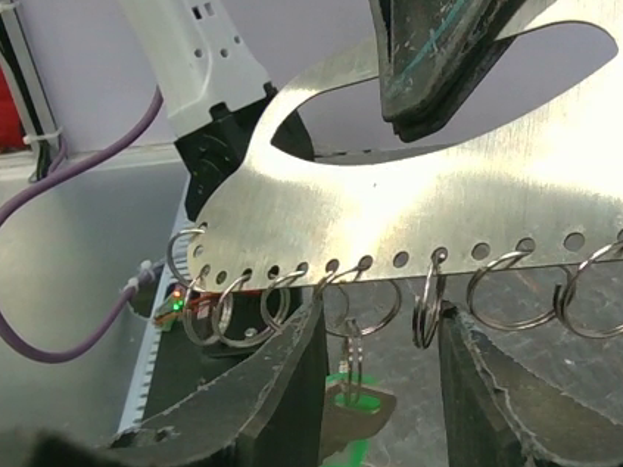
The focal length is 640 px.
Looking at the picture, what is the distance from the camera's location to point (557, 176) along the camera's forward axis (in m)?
0.125

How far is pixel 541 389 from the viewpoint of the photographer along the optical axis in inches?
3.55

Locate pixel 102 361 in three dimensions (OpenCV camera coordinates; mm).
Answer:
(-146, 91, 469)

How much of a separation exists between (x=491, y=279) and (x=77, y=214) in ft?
1.372

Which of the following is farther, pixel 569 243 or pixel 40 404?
pixel 40 404

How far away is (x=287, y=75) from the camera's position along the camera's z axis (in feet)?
2.509

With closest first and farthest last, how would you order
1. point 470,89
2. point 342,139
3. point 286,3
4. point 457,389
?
point 457,389, point 470,89, point 286,3, point 342,139

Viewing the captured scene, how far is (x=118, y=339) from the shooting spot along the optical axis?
0.490 metres

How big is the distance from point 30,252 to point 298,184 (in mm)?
507

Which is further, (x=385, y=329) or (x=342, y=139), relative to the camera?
(x=342, y=139)

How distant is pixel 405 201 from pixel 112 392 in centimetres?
34.8

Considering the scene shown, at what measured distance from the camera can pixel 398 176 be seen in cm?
15.4

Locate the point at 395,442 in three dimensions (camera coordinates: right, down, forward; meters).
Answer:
(0.051, 0.125, 0.374)

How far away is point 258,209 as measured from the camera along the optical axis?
0.601 feet

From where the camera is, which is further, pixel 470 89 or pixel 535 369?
pixel 535 369

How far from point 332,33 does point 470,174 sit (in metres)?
0.638

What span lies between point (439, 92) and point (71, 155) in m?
0.714

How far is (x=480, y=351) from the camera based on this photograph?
107mm

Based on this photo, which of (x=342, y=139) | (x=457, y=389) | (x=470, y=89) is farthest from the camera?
(x=342, y=139)

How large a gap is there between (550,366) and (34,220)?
51.4 cm

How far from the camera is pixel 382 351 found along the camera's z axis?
0.443 meters

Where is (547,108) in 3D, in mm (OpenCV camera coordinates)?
(52, -28, 135)

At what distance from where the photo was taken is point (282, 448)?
88mm
